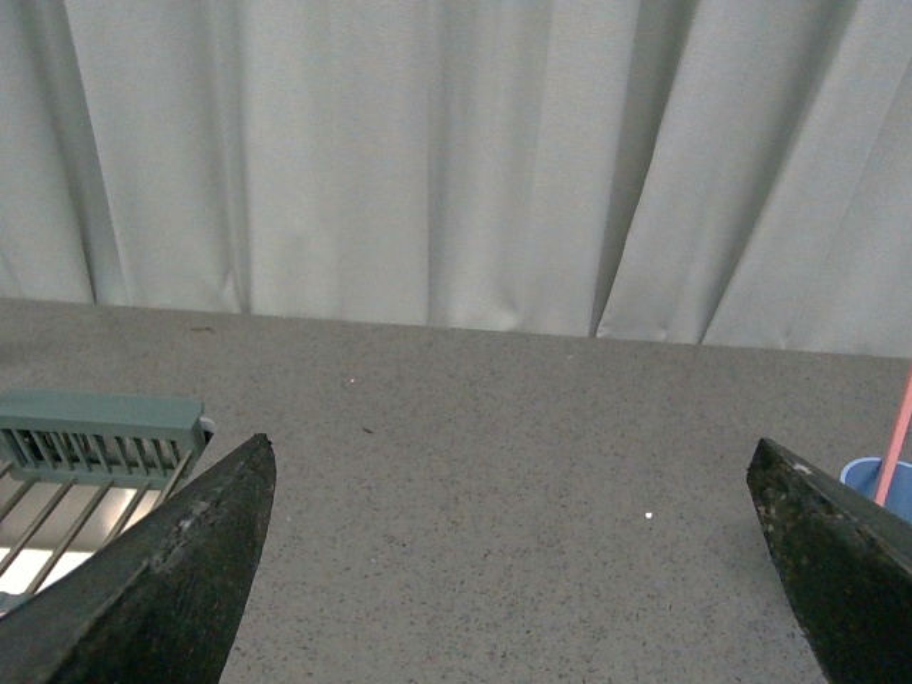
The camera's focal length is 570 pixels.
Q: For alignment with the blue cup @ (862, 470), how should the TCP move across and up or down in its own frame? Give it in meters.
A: Right by 0.244 m / down by 0.170 m.
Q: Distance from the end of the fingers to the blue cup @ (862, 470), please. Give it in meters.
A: About 0.351 m.
